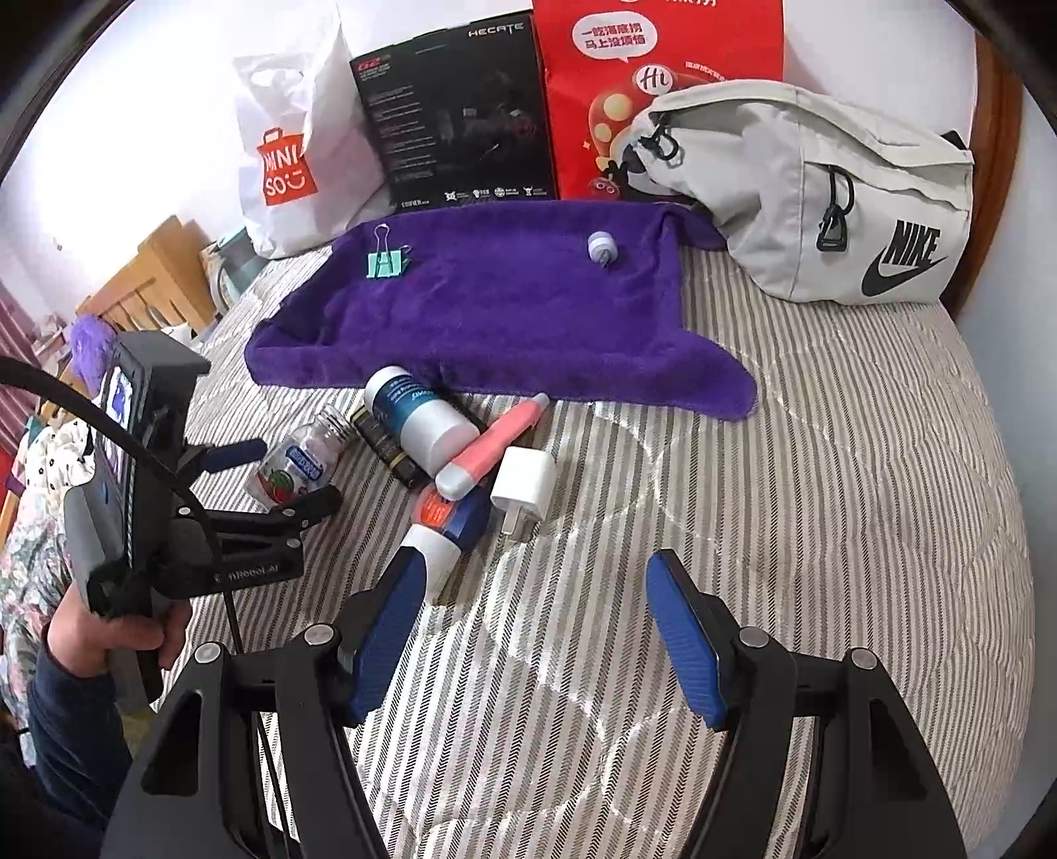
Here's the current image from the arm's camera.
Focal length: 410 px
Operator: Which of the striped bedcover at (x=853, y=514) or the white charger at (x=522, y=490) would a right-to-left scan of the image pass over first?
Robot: The striped bedcover.
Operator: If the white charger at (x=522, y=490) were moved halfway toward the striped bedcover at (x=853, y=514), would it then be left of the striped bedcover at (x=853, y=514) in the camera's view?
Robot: Yes.
